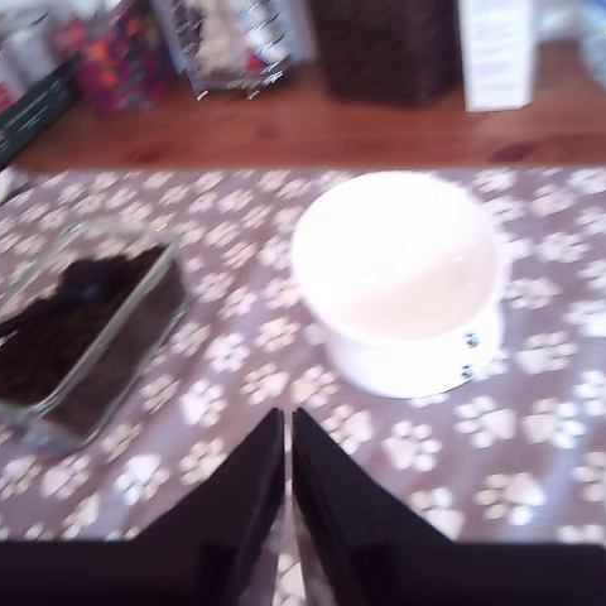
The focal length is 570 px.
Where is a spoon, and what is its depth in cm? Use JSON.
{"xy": [6, 331], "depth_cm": 42.4}
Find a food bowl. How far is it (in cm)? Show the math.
Pixel: (397, 272)
Edge pixels: (361, 175), (454, 387)
Apparent size = √((454 − 361)² + (387 − 175)²) = 232 px
Actual size ≈ 15.2 cm
Depth = focal length × actual size ÷ apparent size = 570 × 15.2 ÷ 232 = 37.3 cm
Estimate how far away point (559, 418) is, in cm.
32.9
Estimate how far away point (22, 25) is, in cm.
80.1
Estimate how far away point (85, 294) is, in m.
0.440
